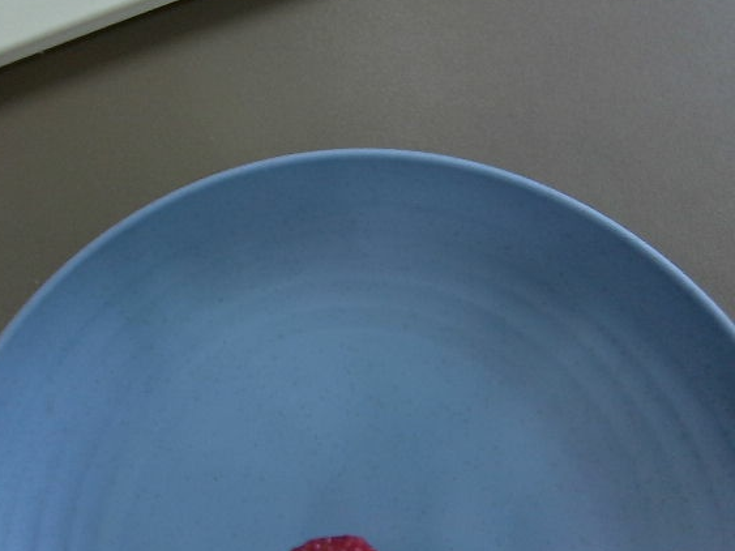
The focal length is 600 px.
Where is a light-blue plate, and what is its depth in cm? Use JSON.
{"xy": [411, 351], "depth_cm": 18.1}
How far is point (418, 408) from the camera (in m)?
0.177
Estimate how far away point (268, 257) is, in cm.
18.2
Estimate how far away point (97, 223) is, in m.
0.204
